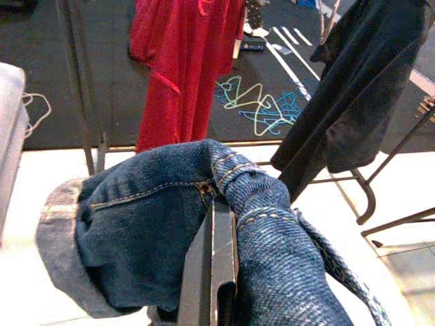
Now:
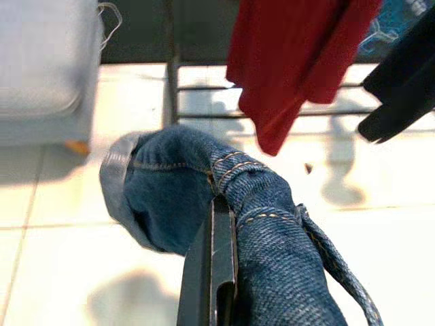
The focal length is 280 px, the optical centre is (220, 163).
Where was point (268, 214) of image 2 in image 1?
on the gripper
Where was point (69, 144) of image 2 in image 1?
out of view
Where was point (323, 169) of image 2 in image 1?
hidden
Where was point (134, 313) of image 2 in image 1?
out of view
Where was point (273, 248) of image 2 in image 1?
on the gripper
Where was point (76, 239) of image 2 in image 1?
out of view
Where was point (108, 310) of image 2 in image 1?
out of view
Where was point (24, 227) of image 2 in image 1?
out of view
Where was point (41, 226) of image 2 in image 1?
out of view
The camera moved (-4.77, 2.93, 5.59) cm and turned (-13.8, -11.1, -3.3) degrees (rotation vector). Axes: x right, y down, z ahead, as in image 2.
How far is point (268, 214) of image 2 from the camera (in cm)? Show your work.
In image 1: it moves with the camera, so can't triangulate
Depth ≈ 8.6 cm
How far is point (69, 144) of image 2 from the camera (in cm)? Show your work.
In image 1: out of view, so can't triangulate
Depth ≈ 85.8 cm
